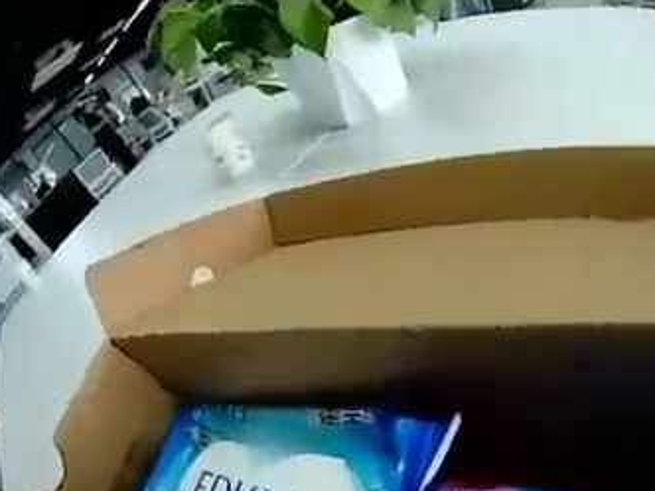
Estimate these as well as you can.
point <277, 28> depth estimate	16.5 in
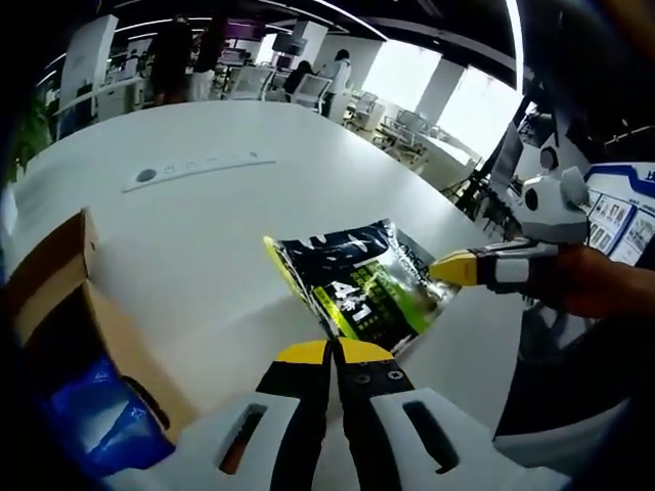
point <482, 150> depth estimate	135.8 in
